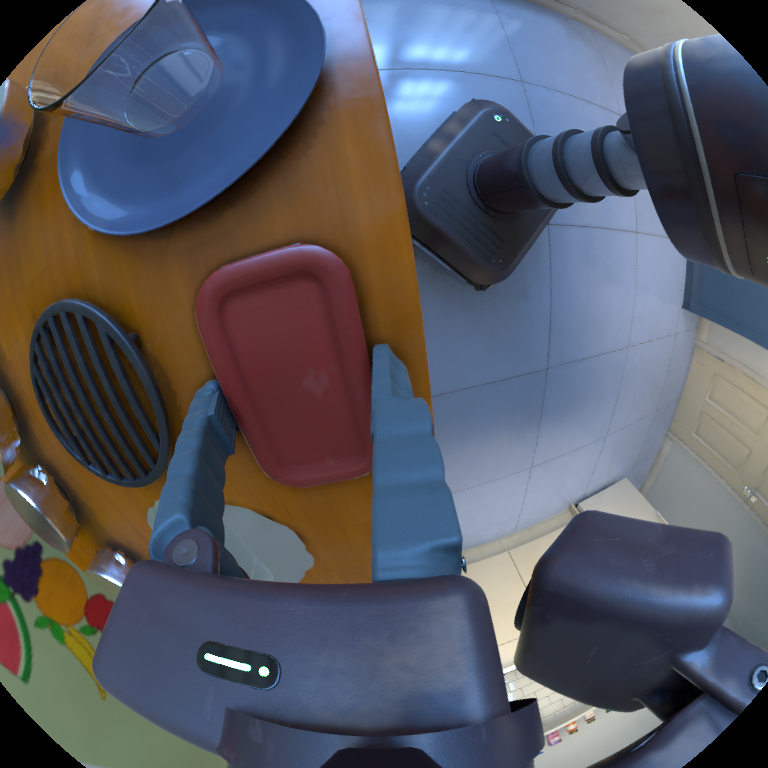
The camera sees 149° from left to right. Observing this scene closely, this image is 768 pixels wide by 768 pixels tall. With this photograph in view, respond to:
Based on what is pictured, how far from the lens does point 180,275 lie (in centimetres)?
14.6

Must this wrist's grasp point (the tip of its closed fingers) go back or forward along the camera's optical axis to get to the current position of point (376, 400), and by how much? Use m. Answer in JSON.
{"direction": "back", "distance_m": 0.071}

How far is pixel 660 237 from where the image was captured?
90.1 cm

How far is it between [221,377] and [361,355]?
0.09 meters

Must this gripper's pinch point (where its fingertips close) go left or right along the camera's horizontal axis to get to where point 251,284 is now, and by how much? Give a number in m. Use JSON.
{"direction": "left", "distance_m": 0.069}

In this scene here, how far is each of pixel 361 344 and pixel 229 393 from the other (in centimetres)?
9.1

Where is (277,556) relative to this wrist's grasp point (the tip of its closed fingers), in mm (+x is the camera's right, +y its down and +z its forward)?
(-118, 209, 90)

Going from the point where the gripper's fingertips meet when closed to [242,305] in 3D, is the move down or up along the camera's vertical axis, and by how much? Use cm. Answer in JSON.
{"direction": "up", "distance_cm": 3.6}

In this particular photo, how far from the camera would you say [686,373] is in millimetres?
1396

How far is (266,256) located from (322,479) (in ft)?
0.53

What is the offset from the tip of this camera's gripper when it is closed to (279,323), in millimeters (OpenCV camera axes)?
(-55, -26, -34)

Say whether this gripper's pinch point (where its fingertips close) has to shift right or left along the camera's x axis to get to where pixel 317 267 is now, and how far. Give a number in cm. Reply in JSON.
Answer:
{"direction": "left", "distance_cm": 3.0}

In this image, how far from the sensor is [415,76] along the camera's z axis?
0.56 meters

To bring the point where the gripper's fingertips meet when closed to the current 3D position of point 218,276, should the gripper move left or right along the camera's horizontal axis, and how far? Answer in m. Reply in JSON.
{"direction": "left", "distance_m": 0.087}

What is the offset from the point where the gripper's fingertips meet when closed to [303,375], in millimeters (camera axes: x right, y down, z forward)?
(-45, 4, -17)

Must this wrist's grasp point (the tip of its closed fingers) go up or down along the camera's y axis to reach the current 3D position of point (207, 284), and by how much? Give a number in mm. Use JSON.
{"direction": "up", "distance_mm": 47}

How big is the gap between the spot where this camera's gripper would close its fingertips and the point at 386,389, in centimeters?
6.3

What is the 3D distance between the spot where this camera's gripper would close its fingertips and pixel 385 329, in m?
0.03

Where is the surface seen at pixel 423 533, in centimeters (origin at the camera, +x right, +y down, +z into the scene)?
(0.9, 3.6, 6.3)

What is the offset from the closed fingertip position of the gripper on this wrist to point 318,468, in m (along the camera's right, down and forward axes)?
(-0.045, 0.073, 0.018)
